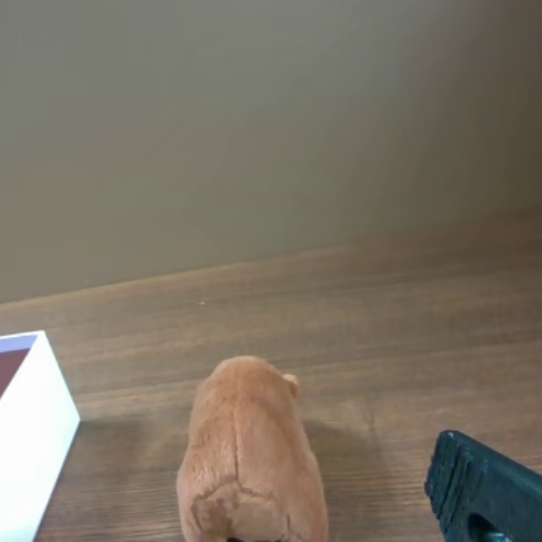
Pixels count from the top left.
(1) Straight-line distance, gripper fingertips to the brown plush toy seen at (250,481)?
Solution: 16.6 centimeters.
